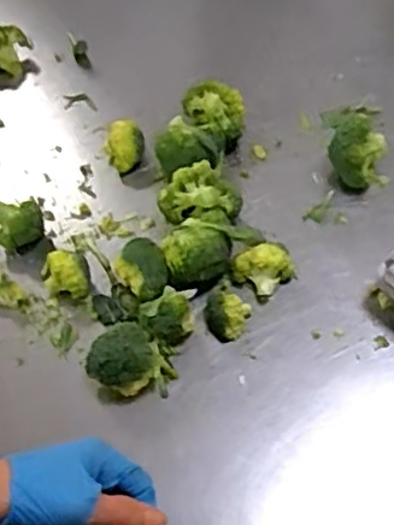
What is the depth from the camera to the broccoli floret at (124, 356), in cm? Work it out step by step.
Edges: (84, 368), (174, 368)
Actual span parallel to the image plane ≈ 7.5 cm
Span in pixels = 174 - 84 = 90 px
Focal length ≈ 720 px
Depth = focal length * actual span / span in pixels = 720 * 7.5 / 90 = 60.0 cm
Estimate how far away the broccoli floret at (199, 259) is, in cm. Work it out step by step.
Edges: (195, 220), (195, 290)
Actual span parallel to the image plane ≈ 6.2 cm
Span in pixels = 290 - 220 = 70 px
Depth = focal length * actual span / span in pixels = 720 * 6.2 / 70 = 63.8 cm
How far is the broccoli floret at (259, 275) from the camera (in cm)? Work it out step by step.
Edges: (239, 284), (284, 246)
Actual span parallel to the image plane ≈ 5.2 cm
Span in pixels = sqrt((284 - 239)^2 + (284 - 246)^2) = 59 px
Depth = focal length * actual span / span in pixels = 720 * 5.2 / 59 = 63.5 cm
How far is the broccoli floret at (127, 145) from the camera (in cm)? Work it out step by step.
Edges: (123, 119), (123, 177)
Actual span parallel to the image plane ≈ 5.7 cm
Span in pixels = 177 - 119 = 58 px
Depth = focal length * actual span / span in pixels = 720 * 5.7 / 58 = 70.8 cm
